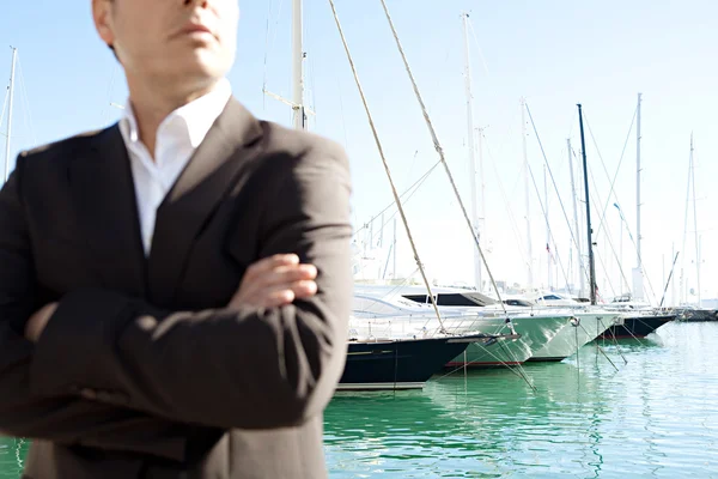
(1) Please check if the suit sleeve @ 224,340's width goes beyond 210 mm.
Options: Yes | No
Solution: No
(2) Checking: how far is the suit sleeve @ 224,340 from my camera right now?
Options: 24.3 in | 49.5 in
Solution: 49.5 in
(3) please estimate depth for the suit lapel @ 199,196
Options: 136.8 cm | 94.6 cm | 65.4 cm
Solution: 136.8 cm
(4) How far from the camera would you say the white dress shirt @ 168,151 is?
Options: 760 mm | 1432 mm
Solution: 1432 mm
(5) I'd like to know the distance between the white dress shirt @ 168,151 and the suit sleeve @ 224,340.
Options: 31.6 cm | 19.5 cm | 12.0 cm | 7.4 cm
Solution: 31.6 cm
